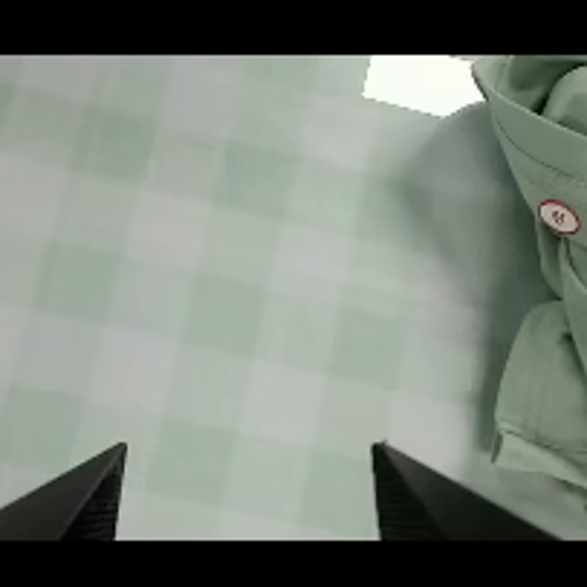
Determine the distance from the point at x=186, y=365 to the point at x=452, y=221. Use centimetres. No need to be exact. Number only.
17
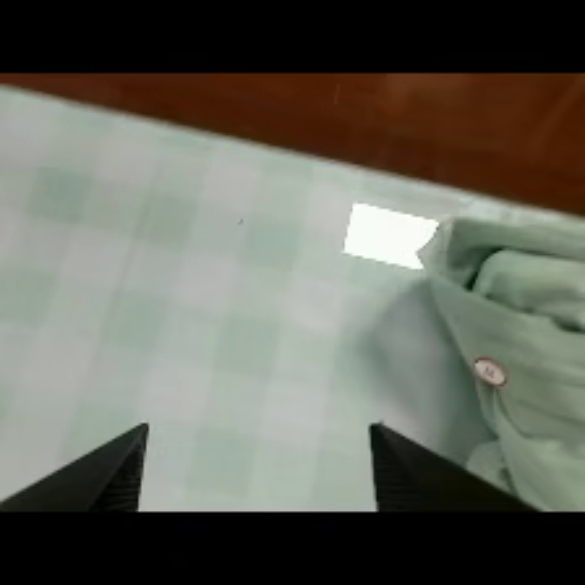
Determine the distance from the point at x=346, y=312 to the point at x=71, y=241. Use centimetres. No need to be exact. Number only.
20
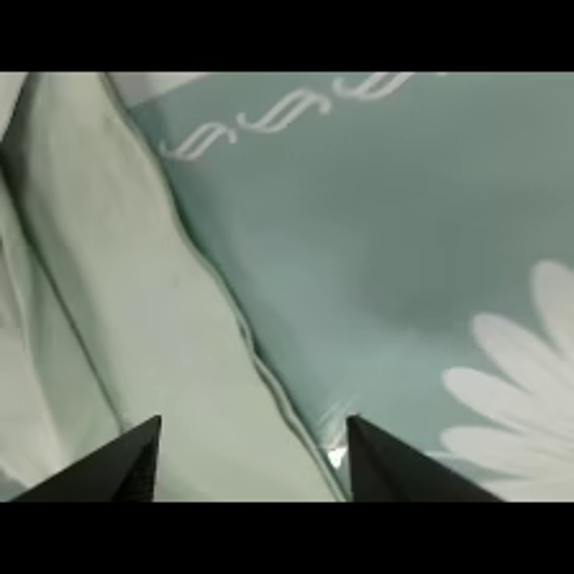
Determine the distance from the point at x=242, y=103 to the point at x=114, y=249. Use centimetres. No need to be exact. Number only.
8
